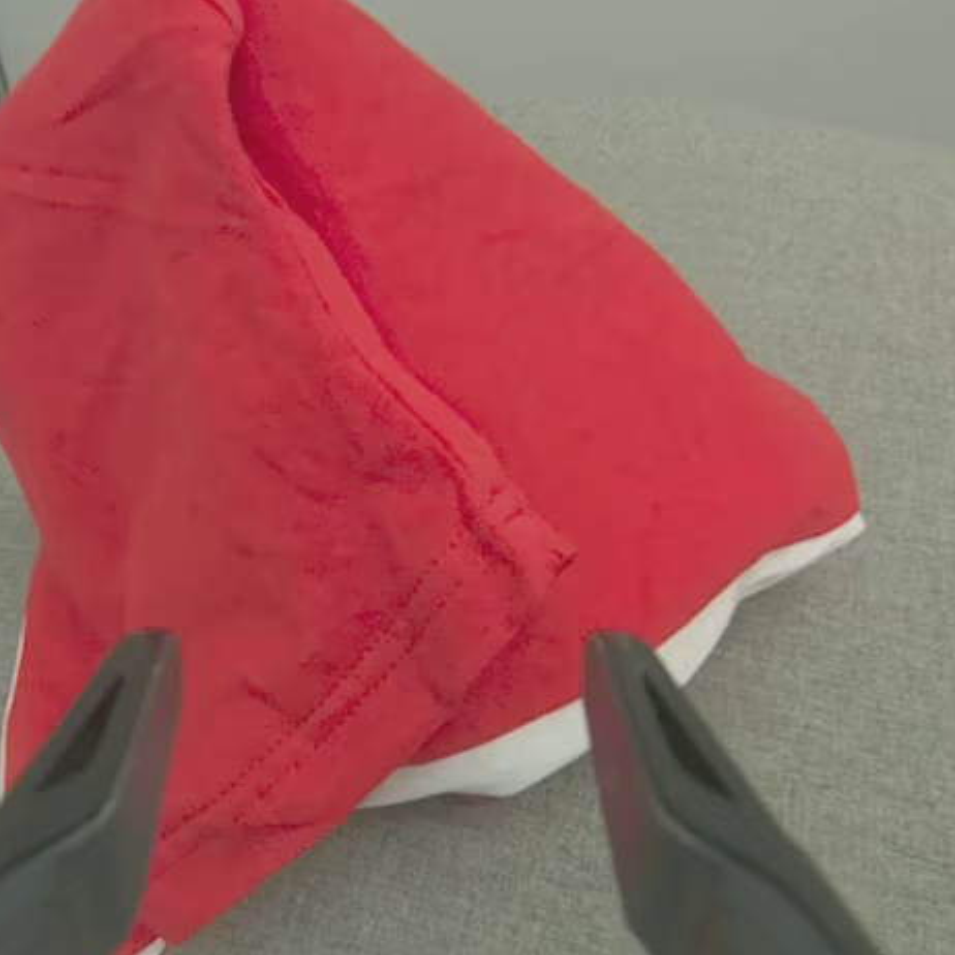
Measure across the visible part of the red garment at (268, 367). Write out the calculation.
Real span: about 14.7 cm
Endpoints: (56, 44), (506, 731)
Apparent span = sqrt((506 - 56)^2 + (731 - 44)^2) = 821 px
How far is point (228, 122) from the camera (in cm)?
15.5
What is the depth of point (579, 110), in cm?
41.3
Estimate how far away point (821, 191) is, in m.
0.371
